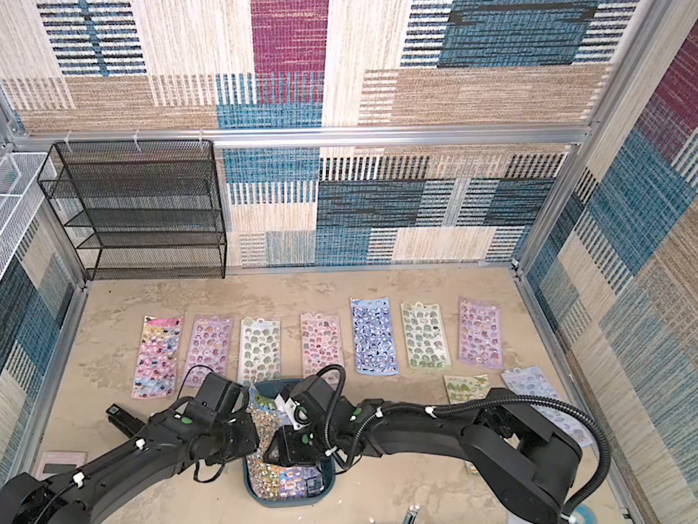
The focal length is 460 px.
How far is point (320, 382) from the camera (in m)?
0.739
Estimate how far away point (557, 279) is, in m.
1.125
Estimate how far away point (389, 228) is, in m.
1.182
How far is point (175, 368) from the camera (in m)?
1.032
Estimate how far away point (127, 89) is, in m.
0.888
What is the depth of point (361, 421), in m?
0.677
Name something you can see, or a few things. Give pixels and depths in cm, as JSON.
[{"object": "black wire shelf rack", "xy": [125, 209], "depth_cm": 112.1}]
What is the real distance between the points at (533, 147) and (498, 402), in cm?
73.8
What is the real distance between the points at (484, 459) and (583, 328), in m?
0.722
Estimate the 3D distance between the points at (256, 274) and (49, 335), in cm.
53.5
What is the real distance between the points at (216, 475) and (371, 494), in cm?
30.2
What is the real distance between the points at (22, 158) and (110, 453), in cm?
72.3
